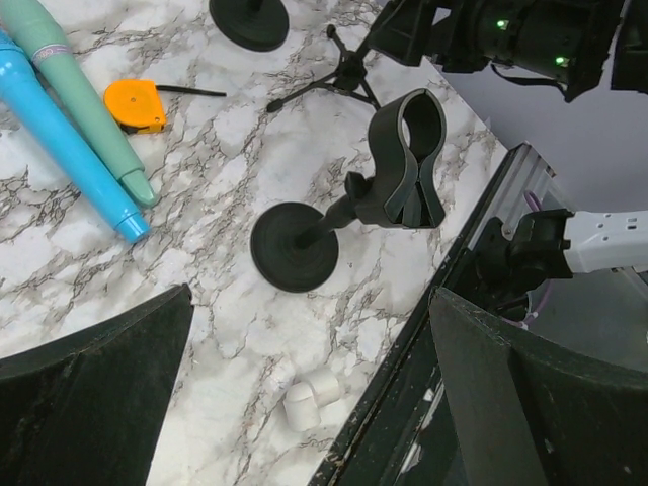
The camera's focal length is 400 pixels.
Input: Suppose the microphone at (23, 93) is centered in the frame; which way should the camera turn to center the orange tape measure instead, right or left?
Output: right
Input: Suppose the arm on whichever side of the frame is closer handles the microphone. Is that the right-side arm?
Output: no
Input: Would a small move of the gripper to the camera's left take it farther from the orange tape measure?
Output: no
